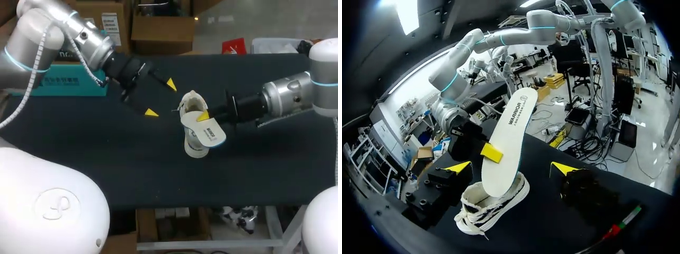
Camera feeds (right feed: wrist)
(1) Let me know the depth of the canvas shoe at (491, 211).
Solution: 197 millimetres.
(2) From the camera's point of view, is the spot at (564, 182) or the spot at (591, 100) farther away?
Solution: The spot at (591, 100).
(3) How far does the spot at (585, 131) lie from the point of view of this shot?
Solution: 907 millimetres.
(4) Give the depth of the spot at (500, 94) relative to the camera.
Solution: 1390 millimetres.
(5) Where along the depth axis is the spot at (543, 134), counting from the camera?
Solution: 1482 millimetres.
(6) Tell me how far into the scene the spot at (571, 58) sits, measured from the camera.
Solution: 1101 millimetres.
